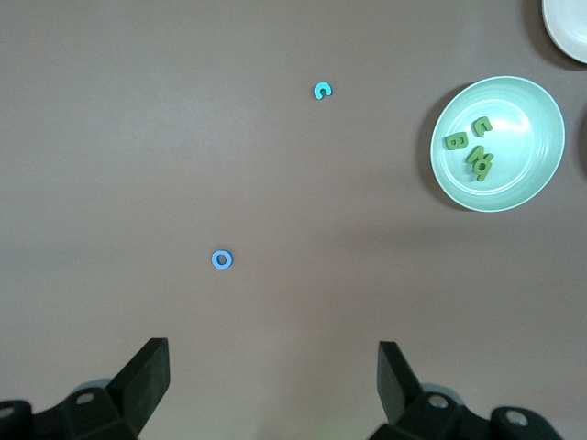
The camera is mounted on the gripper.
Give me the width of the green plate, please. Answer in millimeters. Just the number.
197
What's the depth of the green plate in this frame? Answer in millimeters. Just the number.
542
